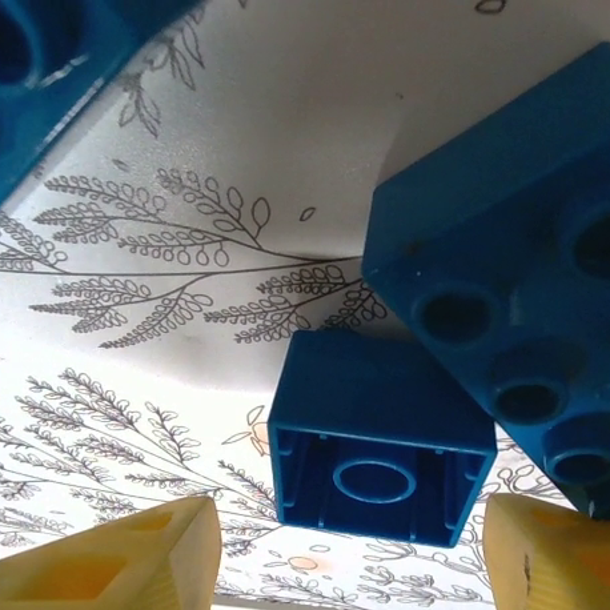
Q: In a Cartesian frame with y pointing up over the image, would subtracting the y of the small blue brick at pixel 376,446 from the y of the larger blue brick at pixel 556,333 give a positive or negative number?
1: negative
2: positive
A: 2
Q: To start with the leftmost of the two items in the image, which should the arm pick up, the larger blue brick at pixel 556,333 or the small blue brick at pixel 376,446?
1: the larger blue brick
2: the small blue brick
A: 2
